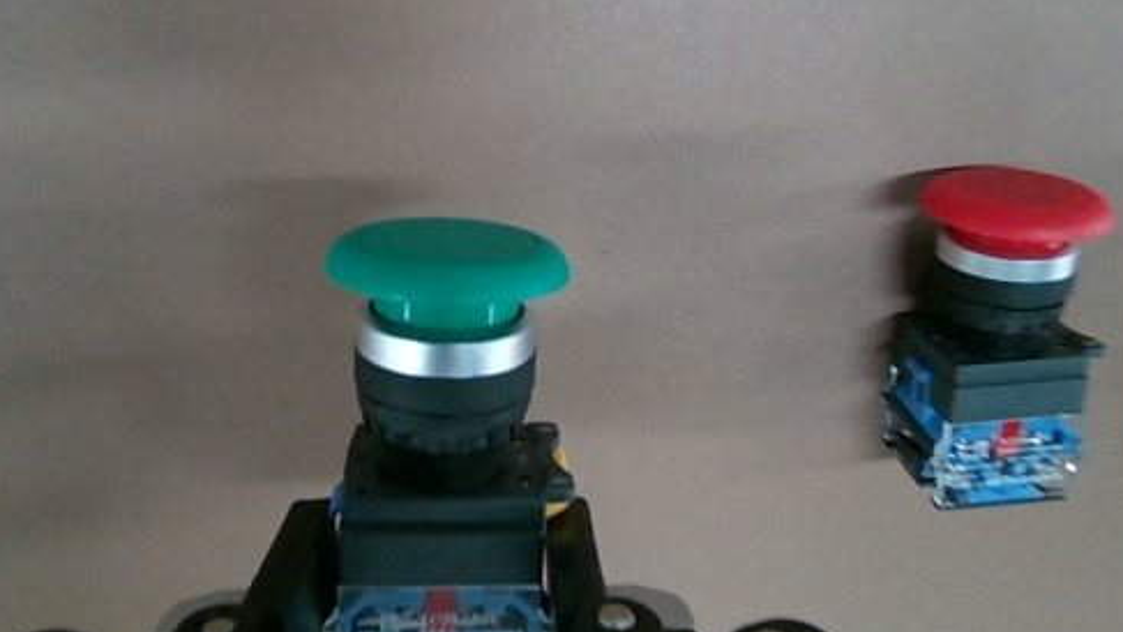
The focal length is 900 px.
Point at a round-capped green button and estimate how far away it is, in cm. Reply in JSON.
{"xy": [432, 273], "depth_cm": 13.1}
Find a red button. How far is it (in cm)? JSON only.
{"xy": [1001, 211], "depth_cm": 19.0}
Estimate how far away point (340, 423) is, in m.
0.221
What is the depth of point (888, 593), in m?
0.249
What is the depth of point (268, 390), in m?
0.217
